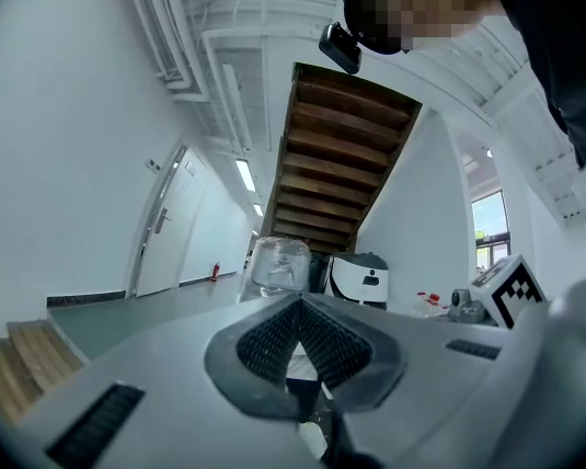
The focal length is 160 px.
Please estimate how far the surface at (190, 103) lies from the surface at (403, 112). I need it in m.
2.42 m
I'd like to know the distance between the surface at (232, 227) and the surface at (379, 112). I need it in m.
3.91 m
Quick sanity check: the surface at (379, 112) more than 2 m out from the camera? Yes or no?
no
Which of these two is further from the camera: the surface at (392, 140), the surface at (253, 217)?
the surface at (253, 217)
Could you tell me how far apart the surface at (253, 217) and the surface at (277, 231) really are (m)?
1.89 m
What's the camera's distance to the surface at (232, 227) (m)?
4.15 m
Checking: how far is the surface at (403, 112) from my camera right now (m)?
1.12 m
